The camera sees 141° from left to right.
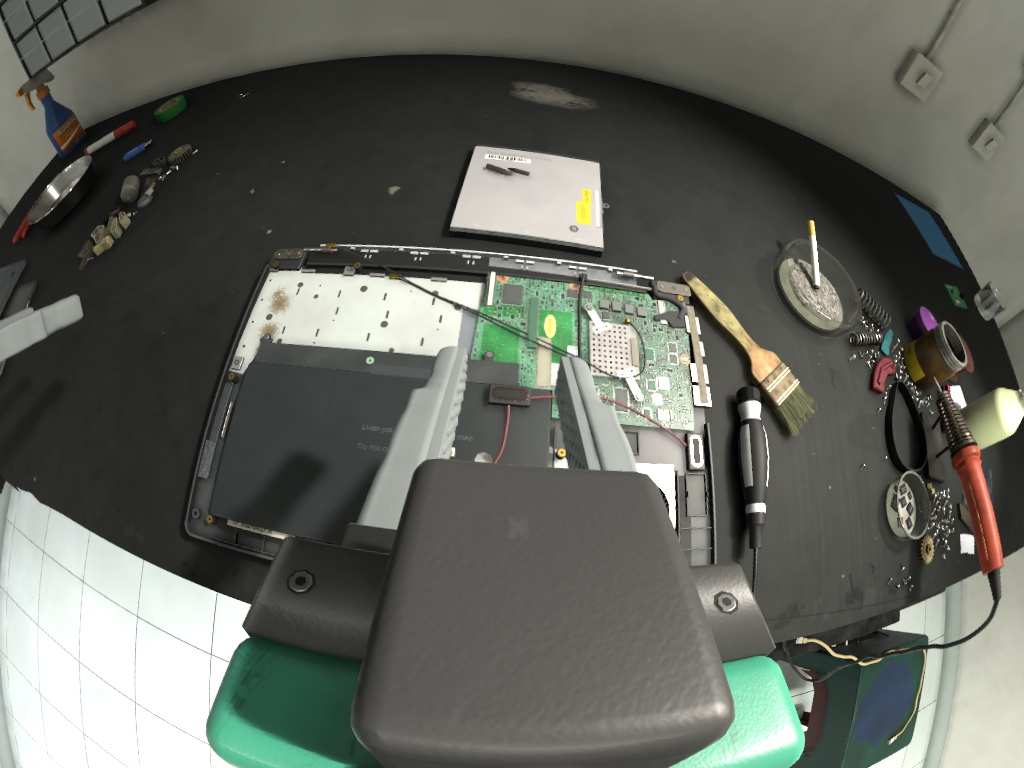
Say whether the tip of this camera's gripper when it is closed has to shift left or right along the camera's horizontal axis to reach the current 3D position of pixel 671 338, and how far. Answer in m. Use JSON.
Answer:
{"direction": "right", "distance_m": 0.118}

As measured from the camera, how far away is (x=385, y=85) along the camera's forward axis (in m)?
0.45

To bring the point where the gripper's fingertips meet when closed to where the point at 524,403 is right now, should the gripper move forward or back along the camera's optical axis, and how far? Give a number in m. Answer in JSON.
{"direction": "forward", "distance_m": 0.083}

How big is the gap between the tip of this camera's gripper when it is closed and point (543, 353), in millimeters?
110

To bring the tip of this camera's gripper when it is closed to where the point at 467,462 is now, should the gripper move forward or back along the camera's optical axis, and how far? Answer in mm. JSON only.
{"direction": "back", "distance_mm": 118}

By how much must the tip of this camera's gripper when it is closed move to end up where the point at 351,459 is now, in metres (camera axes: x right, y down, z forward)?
(-0.096, 0.051, 0.064)

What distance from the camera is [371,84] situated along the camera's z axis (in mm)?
452

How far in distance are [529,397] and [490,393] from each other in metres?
0.02

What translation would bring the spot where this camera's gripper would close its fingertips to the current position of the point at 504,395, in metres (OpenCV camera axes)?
(-0.005, 0.013, 0.083)

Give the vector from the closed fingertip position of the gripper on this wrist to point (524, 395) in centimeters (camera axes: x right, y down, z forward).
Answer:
(0.8, 1.3, 8.4)

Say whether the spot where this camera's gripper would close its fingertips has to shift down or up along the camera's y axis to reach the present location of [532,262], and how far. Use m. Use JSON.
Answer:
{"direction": "up", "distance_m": 0.088}

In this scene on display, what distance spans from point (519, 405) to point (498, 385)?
0.02 meters

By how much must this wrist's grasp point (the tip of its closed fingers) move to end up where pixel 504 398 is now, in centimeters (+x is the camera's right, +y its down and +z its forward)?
(-0.5, 1.4, 8.3)

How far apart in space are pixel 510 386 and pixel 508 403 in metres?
0.01

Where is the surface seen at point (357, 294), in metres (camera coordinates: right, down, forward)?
(-0.115, -0.066, 0.289)

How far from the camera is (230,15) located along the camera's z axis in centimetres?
38.8

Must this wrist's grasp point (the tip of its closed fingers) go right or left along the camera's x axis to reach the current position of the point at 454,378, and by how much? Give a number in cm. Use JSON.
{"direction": "left", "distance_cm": 1.9}

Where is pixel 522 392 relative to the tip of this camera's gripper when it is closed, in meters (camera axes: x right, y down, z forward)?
(0.006, 0.011, 0.085)

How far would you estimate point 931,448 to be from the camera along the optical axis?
0.897ft

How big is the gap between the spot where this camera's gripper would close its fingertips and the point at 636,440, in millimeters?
128
